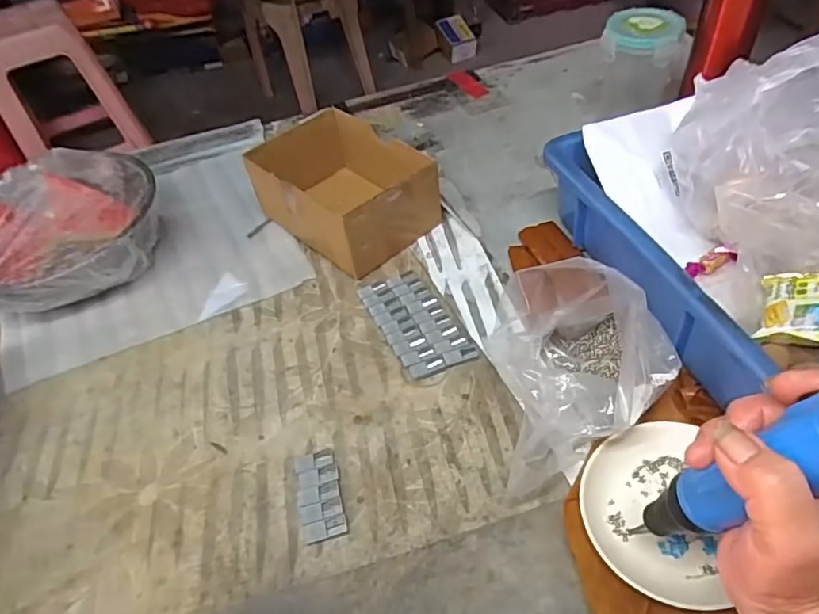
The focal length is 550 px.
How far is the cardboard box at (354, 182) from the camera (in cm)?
55.8
